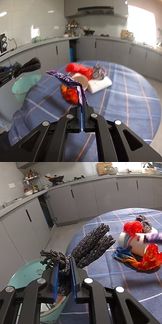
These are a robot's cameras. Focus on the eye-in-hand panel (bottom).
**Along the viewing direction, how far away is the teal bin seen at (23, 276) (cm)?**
Depth: 33.4 cm.

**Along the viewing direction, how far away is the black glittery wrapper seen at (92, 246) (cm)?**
Depth: 14.3 cm.

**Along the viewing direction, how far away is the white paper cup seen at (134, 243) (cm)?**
Depth: 24.7 cm.

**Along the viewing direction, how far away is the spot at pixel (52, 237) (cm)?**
Depth: 168.7 cm.

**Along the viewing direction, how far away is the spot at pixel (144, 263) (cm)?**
Depth: 21.3 cm.

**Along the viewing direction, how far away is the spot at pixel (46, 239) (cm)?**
Depth: 142.6 cm.

